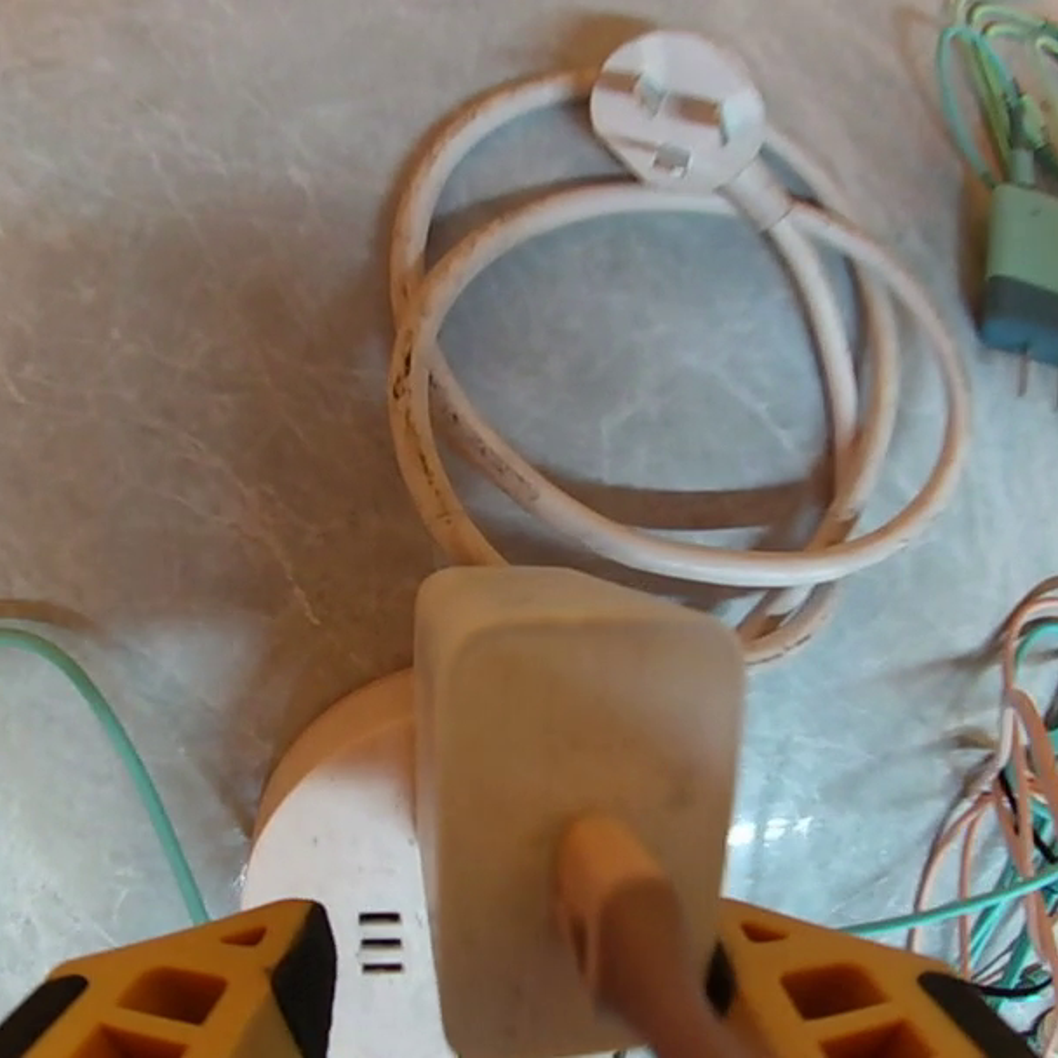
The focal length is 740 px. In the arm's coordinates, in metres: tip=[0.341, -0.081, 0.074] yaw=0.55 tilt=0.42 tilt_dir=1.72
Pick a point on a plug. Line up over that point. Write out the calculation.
Plug: at (1051, 267)
Spot straight below the gripper: (506, 916)
Error right in the picture ≈ 0.153 m
Error up in the picture ≈ 0.122 m
Picture right, in the arm's axes = (cos(yaw), sin(yaw)) = (cos(0.55), sin(0.55)) = (0.853, 0.523)
Picture up, in the arm's axes = (-sin(yaw), cos(yaw)) = (-0.523, 0.853)
Move = error right · picture right + error up · picture up = 0.153 · (0.853, 0.523) + 0.122 · (-0.523, 0.853) = (0.067, 0.184) m
New position = tip + move = (0.341, -0.081) + (0.067, 0.184) = (0.408, 0.103) m
Distance to move = √(0.067² + 0.184²) = 0.196 m
Already lined up (within 0.02 m)? 0.196 ≥ 0.02, so no
